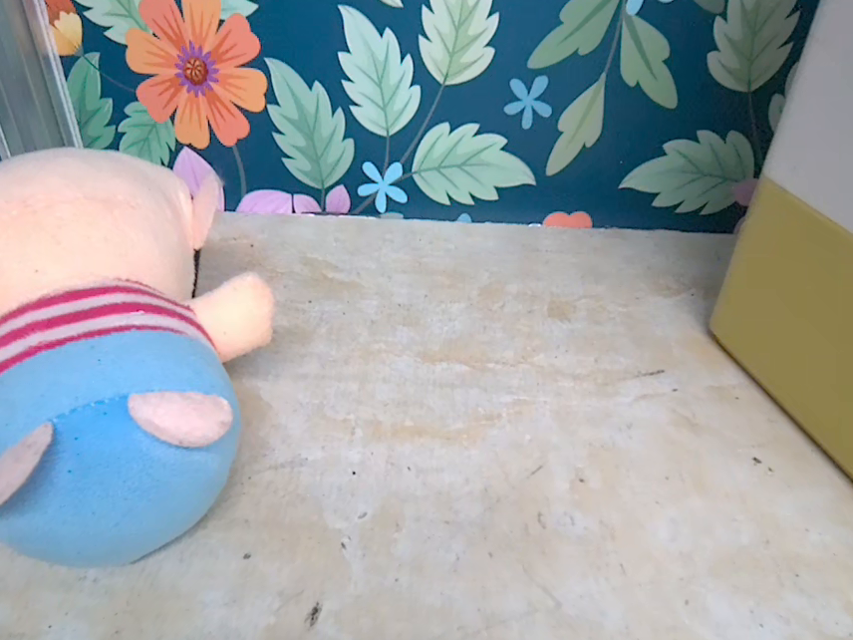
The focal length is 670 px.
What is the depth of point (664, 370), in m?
0.31
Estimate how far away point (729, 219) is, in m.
0.43
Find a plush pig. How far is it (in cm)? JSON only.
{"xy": [82, 398], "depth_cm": 19.2}
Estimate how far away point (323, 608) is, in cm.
21.9
